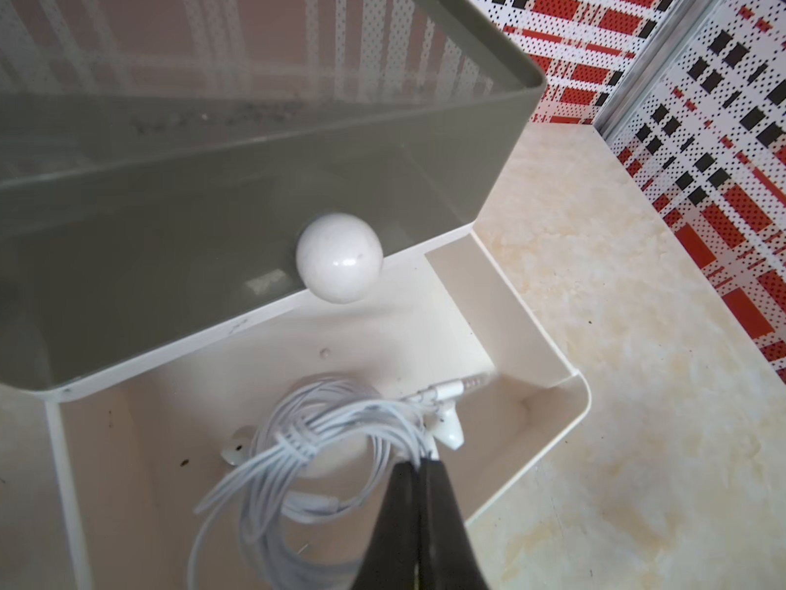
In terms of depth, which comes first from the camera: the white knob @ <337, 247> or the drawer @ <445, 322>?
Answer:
The white knob, it seems.
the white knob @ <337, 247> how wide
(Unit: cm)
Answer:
About 2.7 cm, judging by the image.
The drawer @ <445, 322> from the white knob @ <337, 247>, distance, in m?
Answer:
Somewhere around 0.137 m.
